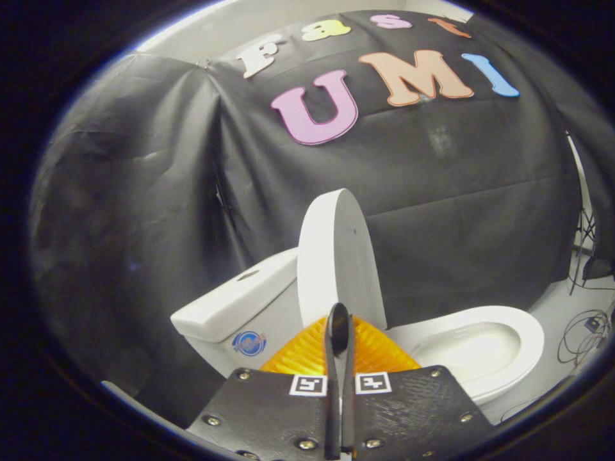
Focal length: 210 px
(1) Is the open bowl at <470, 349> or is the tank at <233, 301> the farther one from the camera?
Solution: The open bowl is the more distant one.
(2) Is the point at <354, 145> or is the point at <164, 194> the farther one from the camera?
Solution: The point at <354, 145> is the more distant one.
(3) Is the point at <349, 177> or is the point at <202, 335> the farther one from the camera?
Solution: The point at <349, 177> is the more distant one.
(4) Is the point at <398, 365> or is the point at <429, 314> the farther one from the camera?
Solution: The point at <429, 314> is the more distant one.
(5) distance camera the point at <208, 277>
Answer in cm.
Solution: Estimated at 54.1 cm.
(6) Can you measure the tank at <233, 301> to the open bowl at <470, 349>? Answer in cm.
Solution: It's about 48.2 cm.
